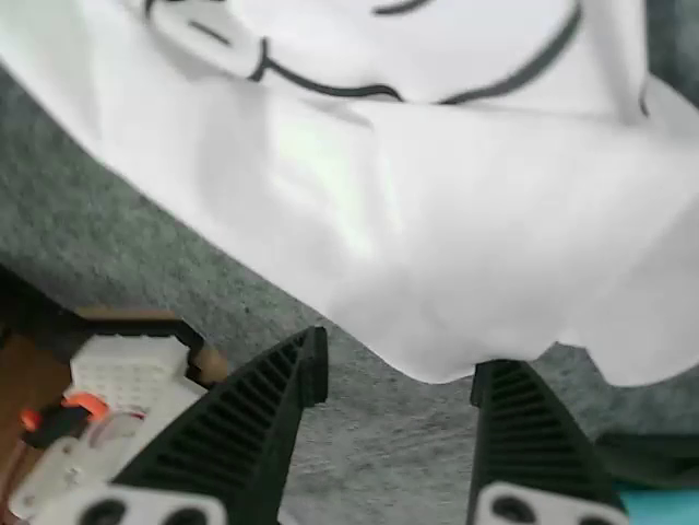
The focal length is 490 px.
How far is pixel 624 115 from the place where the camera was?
10.8 centimetres

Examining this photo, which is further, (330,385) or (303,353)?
(330,385)

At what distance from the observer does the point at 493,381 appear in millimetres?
109

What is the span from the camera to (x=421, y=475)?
26.3cm

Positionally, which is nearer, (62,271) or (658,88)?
(658,88)

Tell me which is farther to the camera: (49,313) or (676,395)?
(49,313)

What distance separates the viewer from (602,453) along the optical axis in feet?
0.686

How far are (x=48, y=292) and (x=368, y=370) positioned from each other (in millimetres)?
155

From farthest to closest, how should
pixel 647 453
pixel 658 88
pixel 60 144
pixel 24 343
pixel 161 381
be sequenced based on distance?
pixel 24 343, pixel 161 381, pixel 647 453, pixel 60 144, pixel 658 88

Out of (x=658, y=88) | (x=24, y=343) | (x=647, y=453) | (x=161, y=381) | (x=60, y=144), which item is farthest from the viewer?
(x=24, y=343)

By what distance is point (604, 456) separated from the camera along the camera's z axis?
20.8 cm

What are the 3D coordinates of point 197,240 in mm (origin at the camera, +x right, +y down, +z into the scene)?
(-63, -9, 190)

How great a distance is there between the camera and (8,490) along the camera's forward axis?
257 mm

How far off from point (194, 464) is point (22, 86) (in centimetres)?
14.8

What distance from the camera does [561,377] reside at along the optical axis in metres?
0.195

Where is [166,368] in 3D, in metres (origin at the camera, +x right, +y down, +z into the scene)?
(-0.088, 0.048, 0.225)

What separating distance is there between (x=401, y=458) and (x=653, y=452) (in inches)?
4.57

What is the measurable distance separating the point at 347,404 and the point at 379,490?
7.9cm

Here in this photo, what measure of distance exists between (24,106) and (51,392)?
6.79 inches

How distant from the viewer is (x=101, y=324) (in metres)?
0.241

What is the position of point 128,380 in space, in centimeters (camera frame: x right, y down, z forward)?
(-11.0, 5.6, 23.5)

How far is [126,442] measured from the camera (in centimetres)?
23.0
